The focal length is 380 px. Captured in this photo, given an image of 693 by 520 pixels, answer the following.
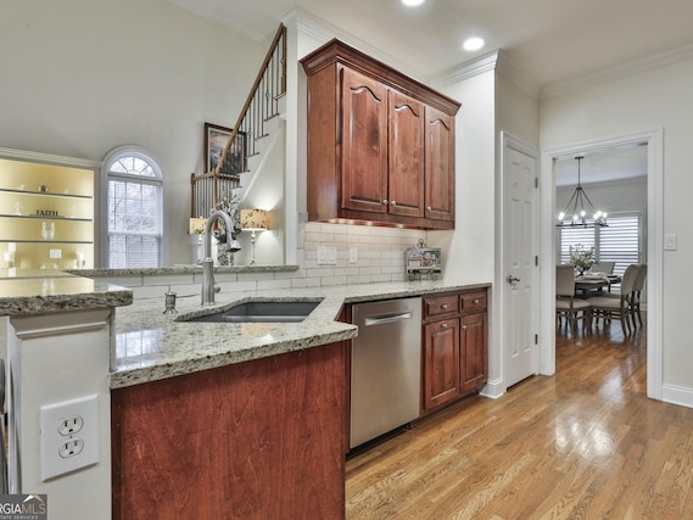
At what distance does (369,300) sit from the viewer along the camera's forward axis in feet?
7.11

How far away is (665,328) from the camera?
9.54ft

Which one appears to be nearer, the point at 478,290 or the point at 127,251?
the point at 478,290

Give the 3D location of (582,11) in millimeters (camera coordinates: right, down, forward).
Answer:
(1563, -1641, 2467)

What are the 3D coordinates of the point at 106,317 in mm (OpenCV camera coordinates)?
(-432, 103, 703)

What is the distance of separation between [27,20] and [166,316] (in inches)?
189

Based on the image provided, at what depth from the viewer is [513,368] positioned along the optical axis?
3.24 m

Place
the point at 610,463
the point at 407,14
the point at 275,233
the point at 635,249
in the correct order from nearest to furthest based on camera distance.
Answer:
the point at 610,463 < the point at 407,14 < the point at 275,233 < the point at 635,249

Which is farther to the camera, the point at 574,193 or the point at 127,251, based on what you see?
the point at 574,193

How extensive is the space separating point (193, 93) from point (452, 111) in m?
3.85

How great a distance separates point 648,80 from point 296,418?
3775 millimetres

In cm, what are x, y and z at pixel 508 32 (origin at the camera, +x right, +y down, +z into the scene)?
(117, -165, 272)

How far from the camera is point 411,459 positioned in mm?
2115

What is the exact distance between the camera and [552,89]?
11.5 feet

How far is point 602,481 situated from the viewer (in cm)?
187

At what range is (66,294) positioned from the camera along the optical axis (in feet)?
2.14

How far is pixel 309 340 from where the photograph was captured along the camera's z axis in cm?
100

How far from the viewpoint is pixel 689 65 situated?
2.83 m

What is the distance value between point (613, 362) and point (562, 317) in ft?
8.49

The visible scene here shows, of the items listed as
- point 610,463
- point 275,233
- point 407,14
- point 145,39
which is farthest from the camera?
point 145,39

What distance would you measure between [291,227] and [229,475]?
1.89m

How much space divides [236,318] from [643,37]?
345cm

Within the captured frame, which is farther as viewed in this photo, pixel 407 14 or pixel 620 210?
pixel 620 210
